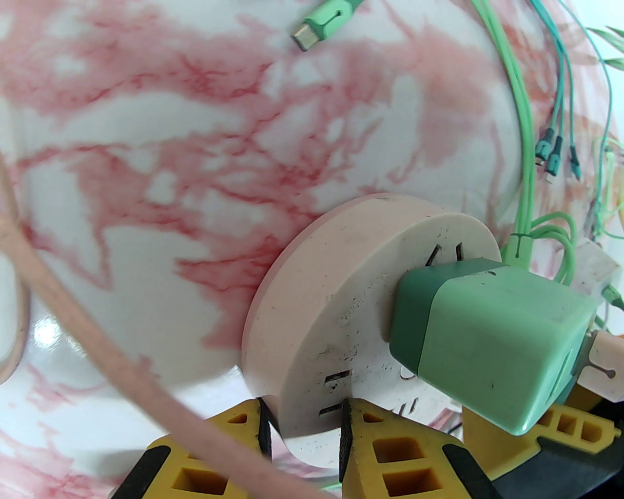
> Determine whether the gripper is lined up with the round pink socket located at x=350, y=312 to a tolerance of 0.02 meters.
no
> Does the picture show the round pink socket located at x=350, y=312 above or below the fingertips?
above
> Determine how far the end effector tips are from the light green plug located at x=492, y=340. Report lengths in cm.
about 6.2 centimeters
